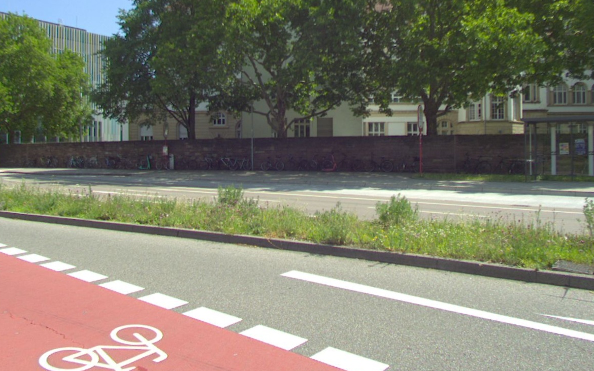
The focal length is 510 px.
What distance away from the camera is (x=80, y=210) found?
32.1 feet

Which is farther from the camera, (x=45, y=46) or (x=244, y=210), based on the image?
(x=45, y=46)

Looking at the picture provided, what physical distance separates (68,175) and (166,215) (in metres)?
31.3

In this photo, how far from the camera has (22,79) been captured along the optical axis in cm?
4768

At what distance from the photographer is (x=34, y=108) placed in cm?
4896

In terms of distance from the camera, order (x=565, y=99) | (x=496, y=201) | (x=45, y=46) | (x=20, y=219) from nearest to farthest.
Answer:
(x=20, y=219) < (x=496, y=201) < (x=45, y=46) < (x=565, y=99)

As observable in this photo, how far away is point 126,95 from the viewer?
36.7 metres

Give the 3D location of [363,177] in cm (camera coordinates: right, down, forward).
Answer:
(354, -44, 2745)

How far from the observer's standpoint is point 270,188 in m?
23.5

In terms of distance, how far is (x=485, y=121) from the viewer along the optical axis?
55811mm

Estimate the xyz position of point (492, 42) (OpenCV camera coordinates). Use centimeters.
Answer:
(888, -634, 2323)

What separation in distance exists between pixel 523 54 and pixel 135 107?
25.6 meters

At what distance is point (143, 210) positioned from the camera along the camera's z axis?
32.1ft

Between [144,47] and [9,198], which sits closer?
[9,198]

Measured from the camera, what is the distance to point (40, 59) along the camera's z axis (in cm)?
4698

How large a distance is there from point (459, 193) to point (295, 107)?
21053mm

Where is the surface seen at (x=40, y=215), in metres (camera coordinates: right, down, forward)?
(-4.99, 0.58, 9.62)

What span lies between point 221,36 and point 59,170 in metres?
21.0

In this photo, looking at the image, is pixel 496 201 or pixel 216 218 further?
pixel 496 201

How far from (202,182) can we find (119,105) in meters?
13.1

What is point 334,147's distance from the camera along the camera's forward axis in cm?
3252

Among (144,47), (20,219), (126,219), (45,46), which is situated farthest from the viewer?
(45,46)

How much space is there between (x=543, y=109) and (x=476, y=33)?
42.0 metres
